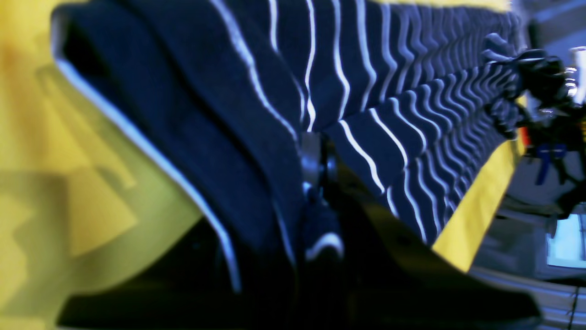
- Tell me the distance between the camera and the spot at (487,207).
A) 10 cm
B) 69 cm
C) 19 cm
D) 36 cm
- D) 36 cm
